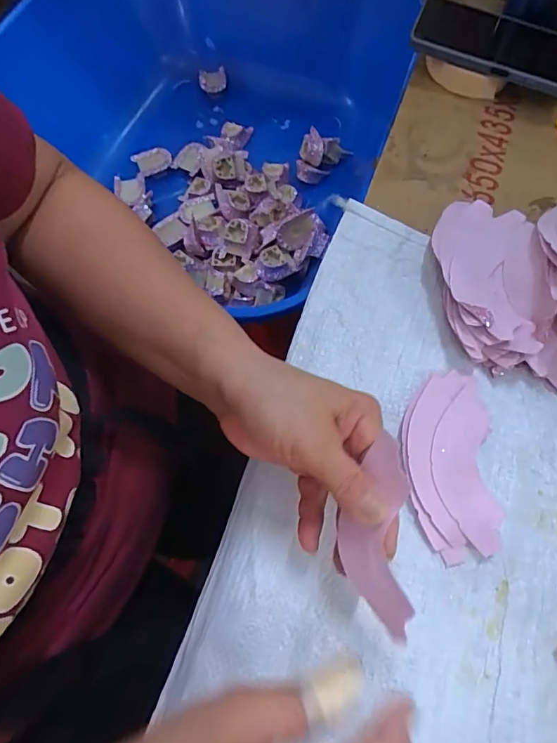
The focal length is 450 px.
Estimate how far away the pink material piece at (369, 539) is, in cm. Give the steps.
Opposite edges: (385, 431), (394, 640)
Real span ≈ 11.6 cm
Span in pixels = √((394 − 385)² + (640 − 431)²) = 209 px
Depth = focal length × real span ÷ span in pixels = 450 × 11.6 ÷ 209 = 25.0 cm
